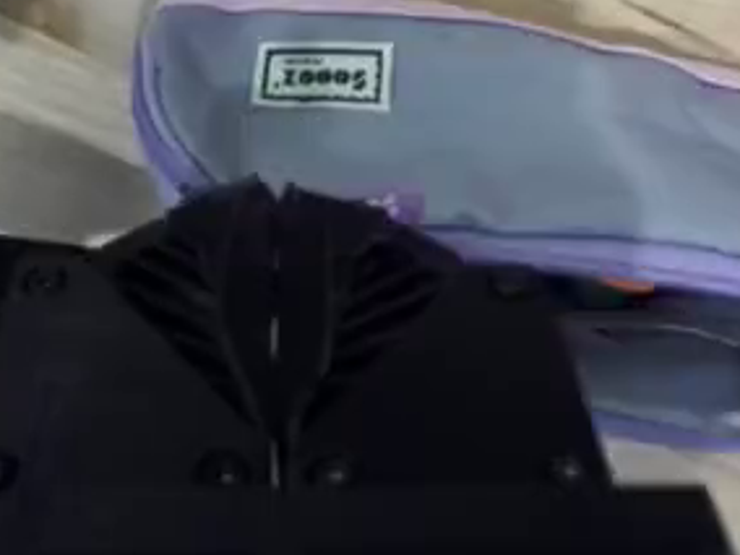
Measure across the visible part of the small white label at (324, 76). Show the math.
Physical size ≈ 4.0 cm
Edge pixels: (254, 76), (392, 76)
Size in pixels = 392 - 254 = 138 px
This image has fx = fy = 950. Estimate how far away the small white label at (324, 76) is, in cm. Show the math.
Depth = focal length × physical size / size in pixels = 950 × 4.0 / 138 = 27.5 cm
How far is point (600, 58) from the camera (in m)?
0.268
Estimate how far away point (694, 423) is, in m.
0.256
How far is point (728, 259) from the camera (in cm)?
22.3
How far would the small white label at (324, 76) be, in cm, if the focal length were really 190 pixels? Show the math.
Depth = focal length × physical size / size in pixels = 190 × 4.0 / 138 = 5.5 cm
